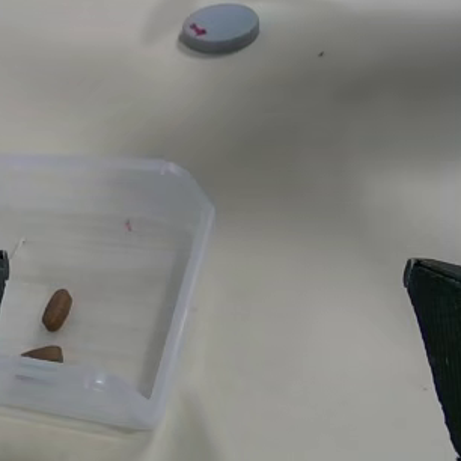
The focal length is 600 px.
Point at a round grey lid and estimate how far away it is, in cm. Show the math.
Pixel: (220, 27)
Endpoints: (183, 28), (258, 28)
Size in the image = 258 − 183 = 75 px
Real size ≈ 5.1 cm
Distance = focal length × real size ÷ size in the image = 600 × 5.1 ÷ 75 = 40.8 cm
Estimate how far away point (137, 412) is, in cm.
21.7
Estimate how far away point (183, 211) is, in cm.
28.7
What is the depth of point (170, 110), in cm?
34.9
